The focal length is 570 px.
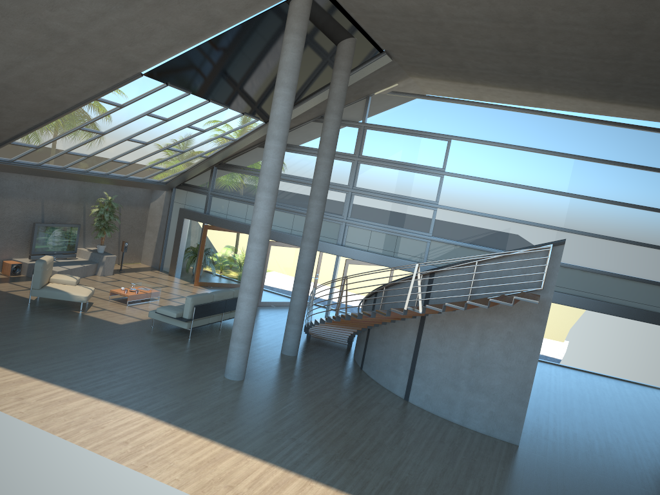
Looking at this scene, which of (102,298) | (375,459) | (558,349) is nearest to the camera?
(375,459)

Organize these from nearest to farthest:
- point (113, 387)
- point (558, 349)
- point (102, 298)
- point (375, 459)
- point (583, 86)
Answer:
point (375, 459) < point (113, 387) < point (583, 86) < point (102, 298) < point (558, 349)

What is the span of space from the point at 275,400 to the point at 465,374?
11.2ft

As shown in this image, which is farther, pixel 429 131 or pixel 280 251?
pixel 280 251

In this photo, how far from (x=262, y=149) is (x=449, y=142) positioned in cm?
572

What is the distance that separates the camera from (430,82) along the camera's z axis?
1559 centimetres

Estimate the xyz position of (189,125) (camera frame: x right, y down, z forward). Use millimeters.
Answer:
(-3484, -3035, 14205)

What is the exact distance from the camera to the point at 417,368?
35.8ft

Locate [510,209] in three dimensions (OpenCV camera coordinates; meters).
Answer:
(4.70, -1.00, 14.92)

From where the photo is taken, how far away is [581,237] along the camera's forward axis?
1461 cm

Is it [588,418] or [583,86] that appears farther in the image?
[583,86]

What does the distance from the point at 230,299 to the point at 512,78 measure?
8.52 meters

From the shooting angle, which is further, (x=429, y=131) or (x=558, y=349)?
(x=558, y=349)

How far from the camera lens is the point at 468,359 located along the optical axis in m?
10.2

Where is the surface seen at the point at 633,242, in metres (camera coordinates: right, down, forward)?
(7.58, -0.12, 14.29)

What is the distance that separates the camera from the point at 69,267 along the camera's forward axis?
15.7m

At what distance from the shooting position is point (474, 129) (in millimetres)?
15085

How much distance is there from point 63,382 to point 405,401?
6.05m

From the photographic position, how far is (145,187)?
1821 cm

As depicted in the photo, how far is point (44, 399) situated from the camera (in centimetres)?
821

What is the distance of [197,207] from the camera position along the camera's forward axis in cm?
1878

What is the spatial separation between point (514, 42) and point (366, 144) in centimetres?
577

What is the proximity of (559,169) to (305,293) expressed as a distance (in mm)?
7407
